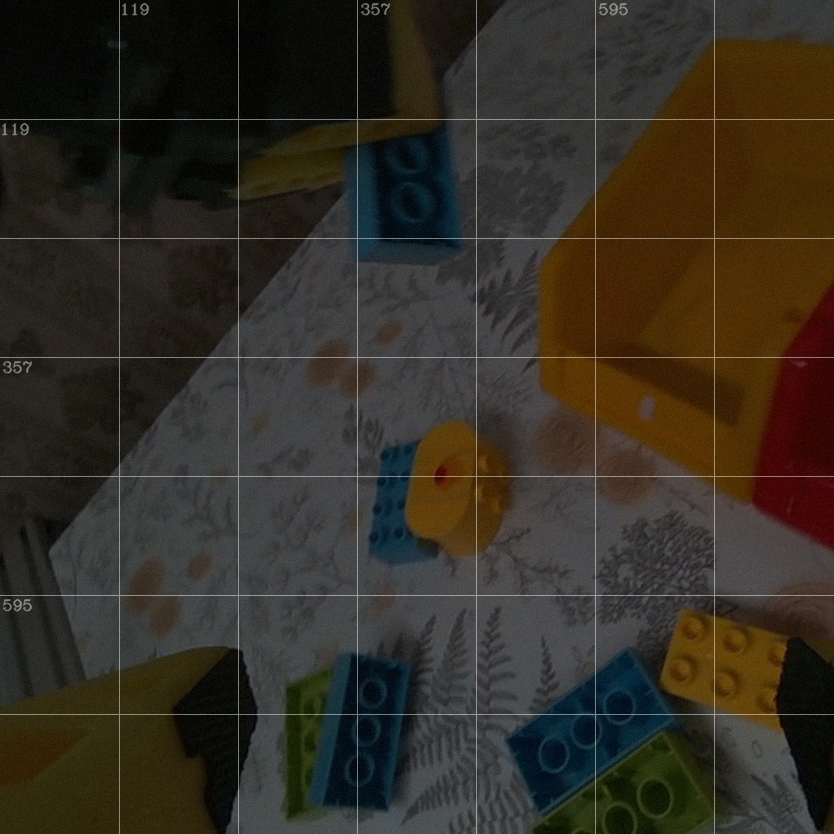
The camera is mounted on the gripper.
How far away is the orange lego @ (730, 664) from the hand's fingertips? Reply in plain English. Approximately 18.0 cm.
